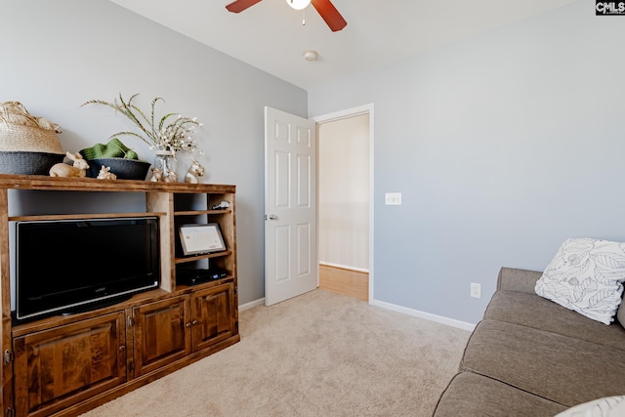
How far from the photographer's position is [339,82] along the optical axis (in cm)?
332

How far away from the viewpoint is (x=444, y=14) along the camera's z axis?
214cm

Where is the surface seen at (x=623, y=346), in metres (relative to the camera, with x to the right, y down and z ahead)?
(1.37, 0.60, 1.26)

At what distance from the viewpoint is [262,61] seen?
2891 millimetres

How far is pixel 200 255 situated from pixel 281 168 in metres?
1.38

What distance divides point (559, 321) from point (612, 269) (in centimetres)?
42

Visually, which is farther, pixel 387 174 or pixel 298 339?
pixel 387 174

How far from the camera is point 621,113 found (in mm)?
1886

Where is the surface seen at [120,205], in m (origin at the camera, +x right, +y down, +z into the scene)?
(-1.38, -0.02, 2.07)

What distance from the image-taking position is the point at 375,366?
1.94m

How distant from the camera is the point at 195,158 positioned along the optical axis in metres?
2.54

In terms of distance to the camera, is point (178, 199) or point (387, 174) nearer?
point (178, 199)

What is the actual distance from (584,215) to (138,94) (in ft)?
11.0

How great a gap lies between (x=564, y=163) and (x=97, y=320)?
125 inches

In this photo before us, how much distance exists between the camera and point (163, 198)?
1.98 metres

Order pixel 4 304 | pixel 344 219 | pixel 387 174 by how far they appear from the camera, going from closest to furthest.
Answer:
pixel 4 304
pixel 387 174
pixel 344 219

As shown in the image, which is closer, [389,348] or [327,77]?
[389,348]

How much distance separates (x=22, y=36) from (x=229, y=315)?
2209mm

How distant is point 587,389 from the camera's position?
98cm

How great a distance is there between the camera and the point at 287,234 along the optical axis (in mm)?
3244

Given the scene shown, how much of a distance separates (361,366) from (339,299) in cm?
133

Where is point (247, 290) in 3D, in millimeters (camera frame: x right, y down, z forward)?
(-678, 857, 3004)

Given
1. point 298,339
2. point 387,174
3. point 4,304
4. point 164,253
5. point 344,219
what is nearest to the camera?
point 4,304
